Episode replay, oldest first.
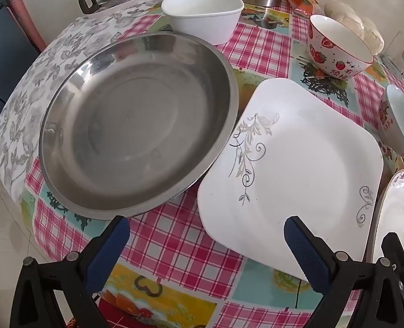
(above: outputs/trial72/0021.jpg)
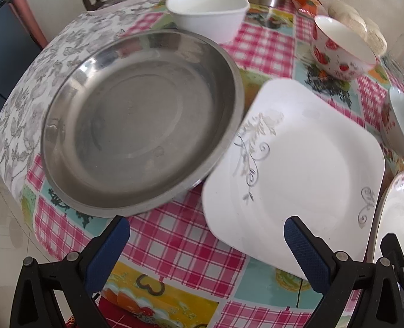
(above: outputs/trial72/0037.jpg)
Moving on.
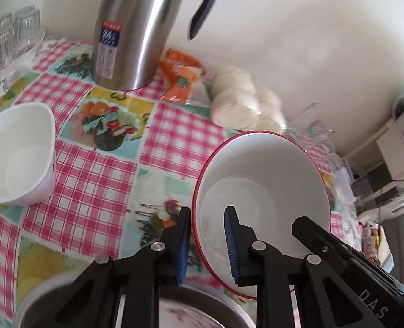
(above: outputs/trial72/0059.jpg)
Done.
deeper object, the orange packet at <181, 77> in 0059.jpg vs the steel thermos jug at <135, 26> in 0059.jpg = the orange packet
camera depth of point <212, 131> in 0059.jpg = 30.2 cm
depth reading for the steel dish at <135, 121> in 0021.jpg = 18.4 cm
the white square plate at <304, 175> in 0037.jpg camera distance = 15.1 cm
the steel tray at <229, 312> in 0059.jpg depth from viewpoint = 12.0 cm
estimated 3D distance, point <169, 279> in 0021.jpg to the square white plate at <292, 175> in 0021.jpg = 14.3 cm
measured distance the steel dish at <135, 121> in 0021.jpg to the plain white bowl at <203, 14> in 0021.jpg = 14.6 cm
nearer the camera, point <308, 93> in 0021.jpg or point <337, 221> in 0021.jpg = point <337, 221> in 0021.jpg
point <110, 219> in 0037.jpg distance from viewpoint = 14.9 cm
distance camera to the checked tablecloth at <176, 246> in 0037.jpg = 14.1 cm
